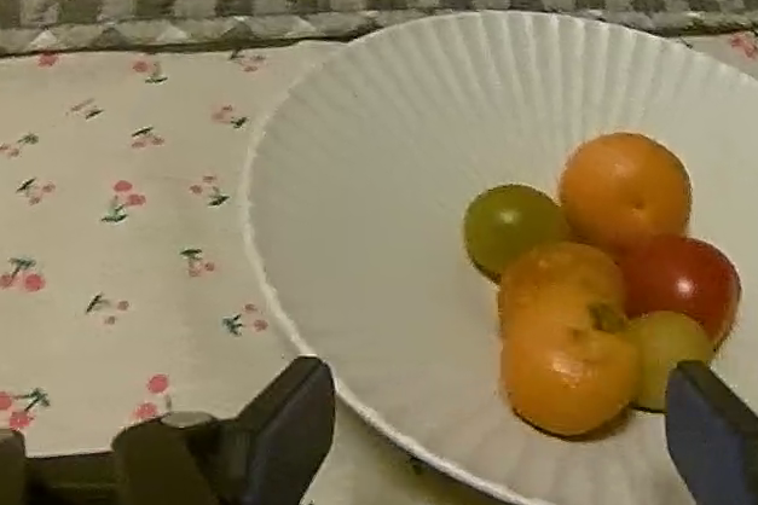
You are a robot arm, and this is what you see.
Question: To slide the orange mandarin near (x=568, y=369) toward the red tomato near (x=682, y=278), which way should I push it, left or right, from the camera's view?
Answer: right

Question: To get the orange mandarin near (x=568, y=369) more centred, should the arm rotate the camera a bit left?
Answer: no

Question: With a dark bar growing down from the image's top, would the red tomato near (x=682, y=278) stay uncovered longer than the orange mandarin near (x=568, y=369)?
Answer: no

